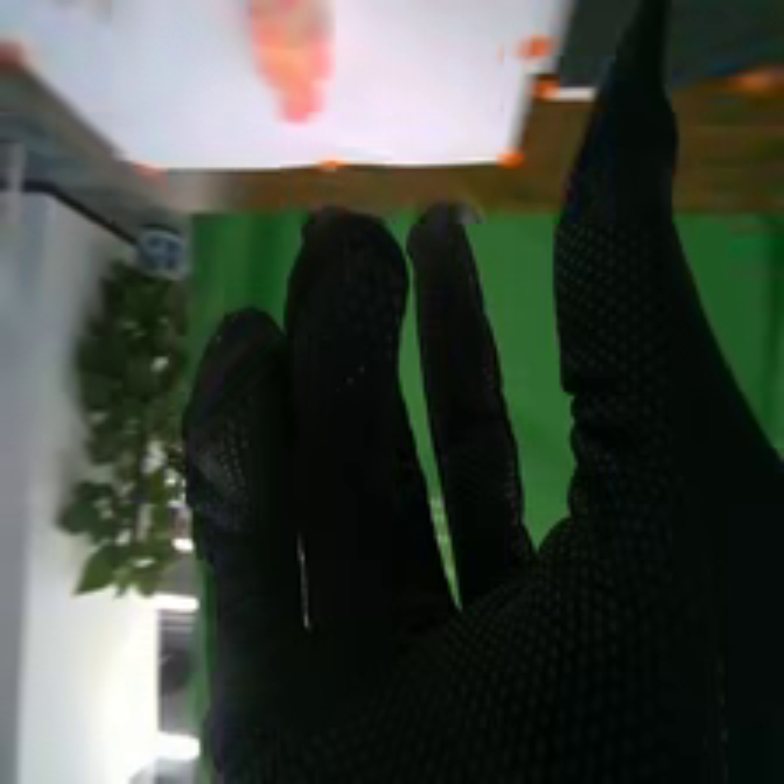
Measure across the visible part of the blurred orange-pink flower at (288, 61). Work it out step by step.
Real size: about 3.8 cm
Endpoints: (257, 61), (330, 61)
Apparent size = 330 - 257 = 73 px
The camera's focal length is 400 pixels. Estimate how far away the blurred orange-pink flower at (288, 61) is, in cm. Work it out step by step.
Depth = focal length * real size / apparent size = 400 * 3.8 / 73 = 20.8 cm
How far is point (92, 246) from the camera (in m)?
2.50
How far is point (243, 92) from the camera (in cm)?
24.5
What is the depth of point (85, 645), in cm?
257.9
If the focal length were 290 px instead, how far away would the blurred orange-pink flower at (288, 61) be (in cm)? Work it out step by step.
Depth = focal length * real size / apparent size = 290 * 3.8 / 73 = 15.1 cm
